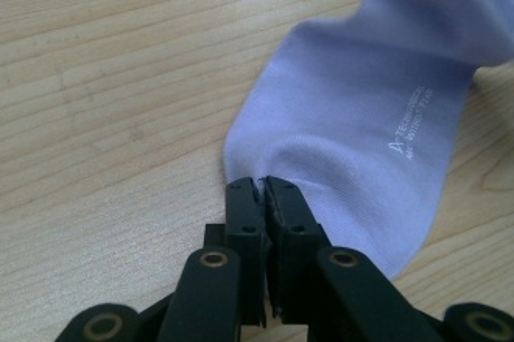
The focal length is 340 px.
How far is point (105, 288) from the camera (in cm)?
10.7
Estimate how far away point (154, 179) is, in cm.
12.1
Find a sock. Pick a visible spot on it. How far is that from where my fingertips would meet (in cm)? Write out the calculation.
Where the fingertips would meet: pixel (253, 209), depth ≈ 11.4 cm
Sock: pixel (345, 126), depth ≈ 11.8 cm
Ahead = object depth - fingertip depth = 11.8 - 11.4 = 0.4 cm
Right of the fingertips ≈ 3.3 cm
Down from the fingertips ≈ -2.9 cm
Total distance = sqrt(ahead^2 + right^2 + down^2) = sqrt(0.4^2 + 3.3^2 + (-2.9)^2) = 4.4 cm
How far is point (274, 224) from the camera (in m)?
0.083
